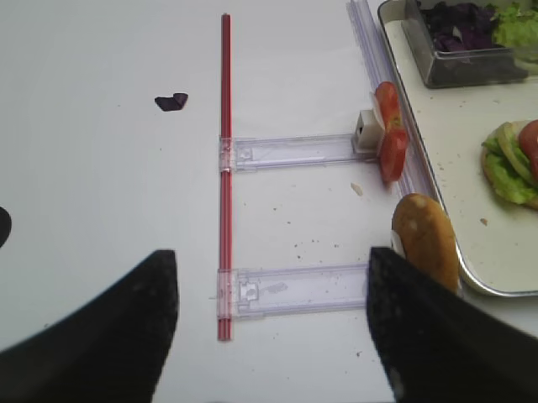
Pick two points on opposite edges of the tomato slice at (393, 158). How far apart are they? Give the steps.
True span ≈ 4.4 cm
Edge pixels: (393, 129), (393, 180)
Span in pixels = 180 − 129 = 51 px
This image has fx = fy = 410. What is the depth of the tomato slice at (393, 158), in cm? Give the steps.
Distance = focal length × true span / span in pixels = 410 × 4.4 / 51 = 35.4 cm
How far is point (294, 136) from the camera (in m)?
0.420
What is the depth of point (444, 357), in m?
0.073
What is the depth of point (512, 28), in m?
0.461
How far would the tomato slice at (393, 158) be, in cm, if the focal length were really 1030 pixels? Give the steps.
Distance = focal length × true span / span in pixels = 1030 × 4.4 / 51 = 88.9 cm
